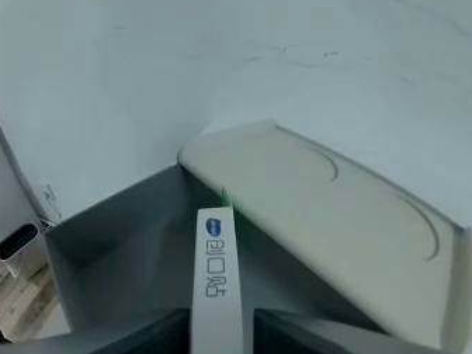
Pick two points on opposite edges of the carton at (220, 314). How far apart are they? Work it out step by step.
Physical size ≈ 2.4 cm
Endpoints: (191, 315), (242, 314)
Size in pixels = √((242 - 191)² + (315 - 314)²) = 51 px
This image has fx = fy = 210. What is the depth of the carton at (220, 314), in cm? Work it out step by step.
Distance from the camera = focal length · physical size / size in pixels = 210 · 2.4 / 51 = 9.9 cm
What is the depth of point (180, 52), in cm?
37.1
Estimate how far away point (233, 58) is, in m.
0.354
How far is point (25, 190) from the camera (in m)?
0.956
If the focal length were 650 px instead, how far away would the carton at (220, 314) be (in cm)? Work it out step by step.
Distance from the camera = focal length · physical size / size in pixels = 650 · 2.4 / 51 = 30.6 cm
